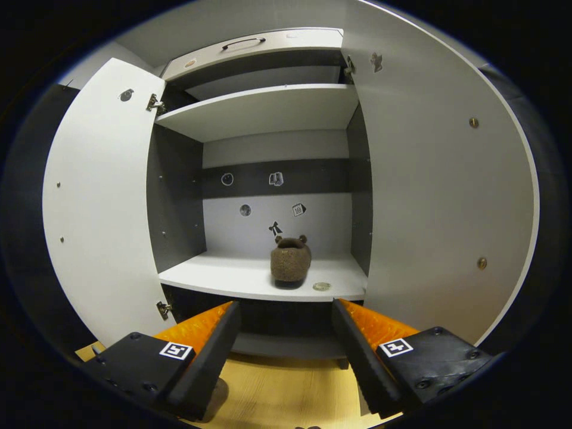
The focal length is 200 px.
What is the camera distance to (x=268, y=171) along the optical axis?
22.69 inches

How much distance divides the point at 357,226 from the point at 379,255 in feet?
0.78

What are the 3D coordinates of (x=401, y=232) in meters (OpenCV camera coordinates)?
(0.133, 0.022, 0.190)

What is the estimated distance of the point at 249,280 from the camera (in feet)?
1.26

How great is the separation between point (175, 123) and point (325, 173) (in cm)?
46.4

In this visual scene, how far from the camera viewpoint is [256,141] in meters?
0.58

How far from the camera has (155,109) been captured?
1.099 feet

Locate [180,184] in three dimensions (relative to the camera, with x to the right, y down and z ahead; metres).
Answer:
(-0.308, -0.102, 0.494)

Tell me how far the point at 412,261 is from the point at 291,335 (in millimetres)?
412

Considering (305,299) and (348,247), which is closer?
(305,299)

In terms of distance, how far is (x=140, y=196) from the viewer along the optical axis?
13.16 inches

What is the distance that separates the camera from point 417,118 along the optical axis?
0.419ft

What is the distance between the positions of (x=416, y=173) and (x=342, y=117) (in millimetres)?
389

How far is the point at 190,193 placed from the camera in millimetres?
546

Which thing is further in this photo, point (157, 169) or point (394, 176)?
point (157, 169)

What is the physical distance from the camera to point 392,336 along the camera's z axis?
72mm

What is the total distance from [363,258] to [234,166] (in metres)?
0.49

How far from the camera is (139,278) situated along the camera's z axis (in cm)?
30.0

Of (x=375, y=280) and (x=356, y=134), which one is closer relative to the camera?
(x=375, y=280)

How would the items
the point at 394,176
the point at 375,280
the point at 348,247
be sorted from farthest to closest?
the point at 348,247 → the point at 375,280 → the point at 394,176

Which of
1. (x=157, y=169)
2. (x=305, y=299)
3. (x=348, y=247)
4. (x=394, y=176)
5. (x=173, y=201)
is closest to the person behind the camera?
(x=394, y=176)

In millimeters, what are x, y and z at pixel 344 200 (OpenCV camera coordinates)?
(172, -48, 546)

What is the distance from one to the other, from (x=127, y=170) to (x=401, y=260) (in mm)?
507
